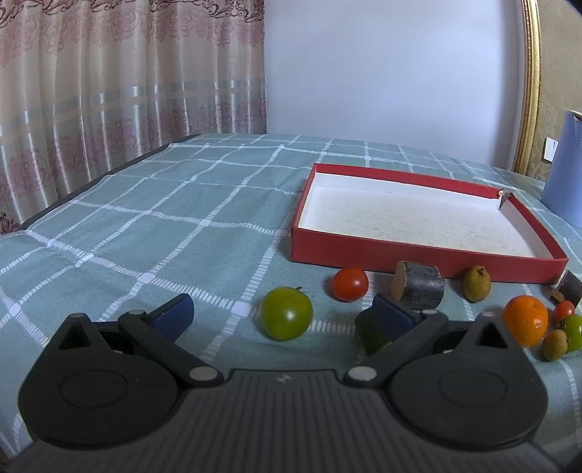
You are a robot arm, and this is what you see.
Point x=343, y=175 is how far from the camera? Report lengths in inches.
14.5in
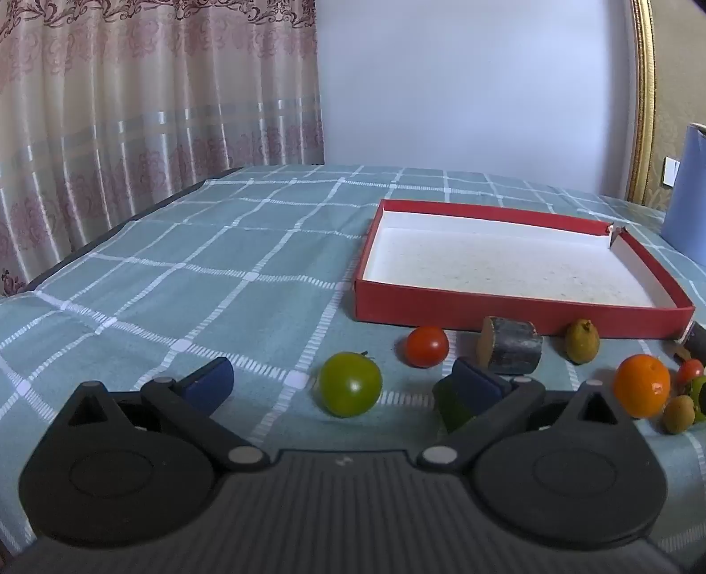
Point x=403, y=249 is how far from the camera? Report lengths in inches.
13.0in
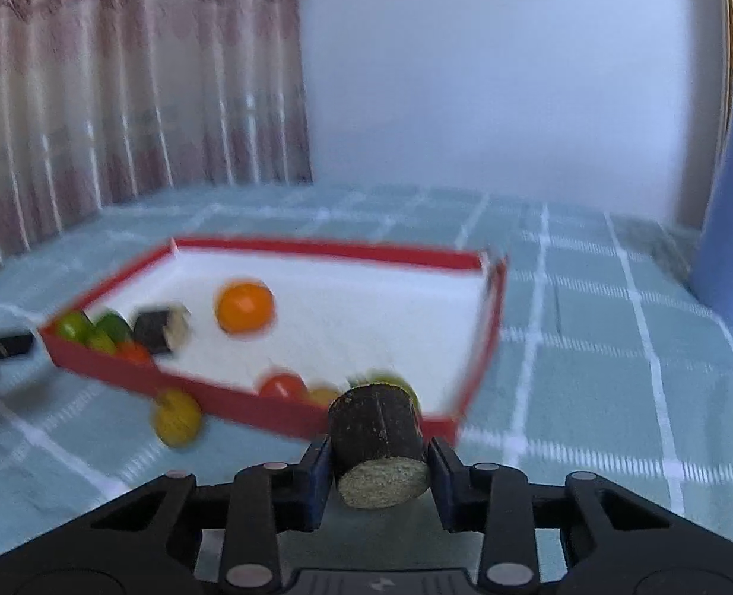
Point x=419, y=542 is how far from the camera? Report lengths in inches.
6.4in
